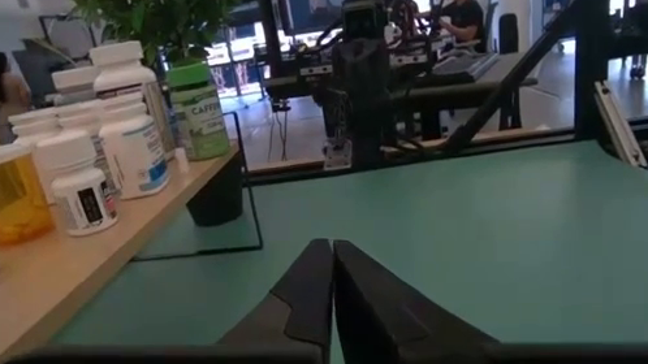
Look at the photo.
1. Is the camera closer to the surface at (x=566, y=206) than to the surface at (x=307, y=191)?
Yes.
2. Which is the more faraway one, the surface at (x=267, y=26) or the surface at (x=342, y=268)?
I think the surface at (x=267, y=26).
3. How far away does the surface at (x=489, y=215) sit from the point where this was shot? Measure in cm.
Somewhere near 53.4 centimetres.
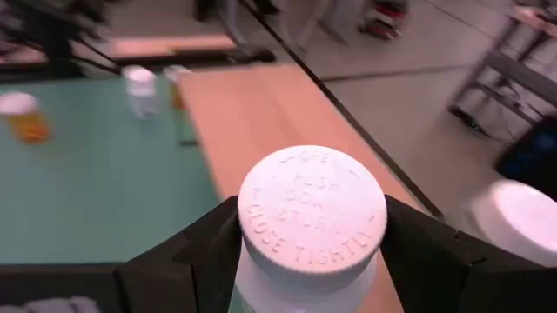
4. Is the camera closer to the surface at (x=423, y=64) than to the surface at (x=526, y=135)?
No.
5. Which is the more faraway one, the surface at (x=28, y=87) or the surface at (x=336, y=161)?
I think the surface at (x=28, y=87).
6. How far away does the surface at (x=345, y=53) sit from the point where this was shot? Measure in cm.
Somewhere near 279.2 centimetres.
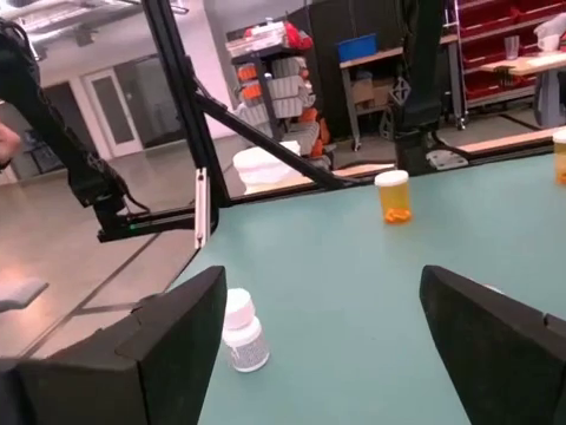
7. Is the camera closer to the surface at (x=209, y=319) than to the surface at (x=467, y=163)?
Yes.
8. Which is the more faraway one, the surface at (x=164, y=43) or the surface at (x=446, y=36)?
I think the surface at (x=446, y=36).
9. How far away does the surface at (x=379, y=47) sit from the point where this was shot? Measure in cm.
Somewhere near 359.4 centimetres.
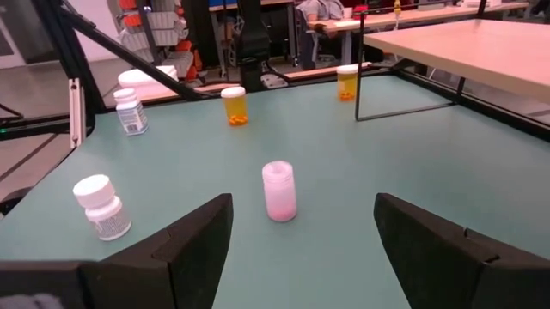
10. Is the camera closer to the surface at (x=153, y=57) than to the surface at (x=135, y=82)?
No.
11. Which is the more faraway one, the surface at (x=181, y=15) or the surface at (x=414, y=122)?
I think the surface at (x=181, y=15).
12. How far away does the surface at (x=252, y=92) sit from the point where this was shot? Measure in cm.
Somewhere near 69.1 centimetres.
